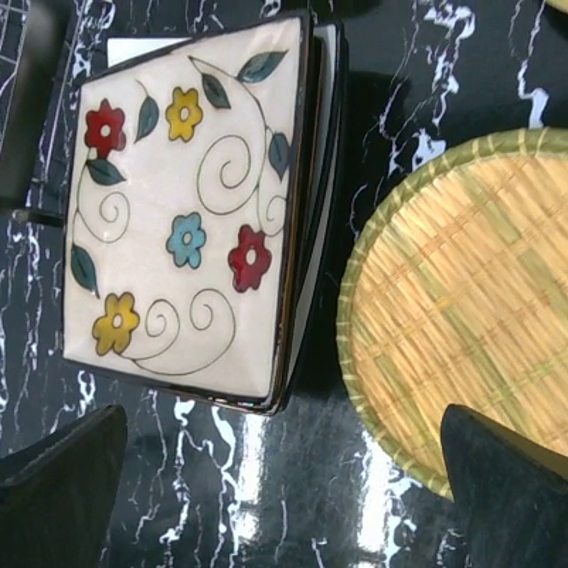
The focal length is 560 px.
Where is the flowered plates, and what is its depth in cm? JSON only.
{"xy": [184, 199], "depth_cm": 35.0}
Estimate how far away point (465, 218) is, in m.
0.276
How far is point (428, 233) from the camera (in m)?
0.286
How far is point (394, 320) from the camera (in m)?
0.300
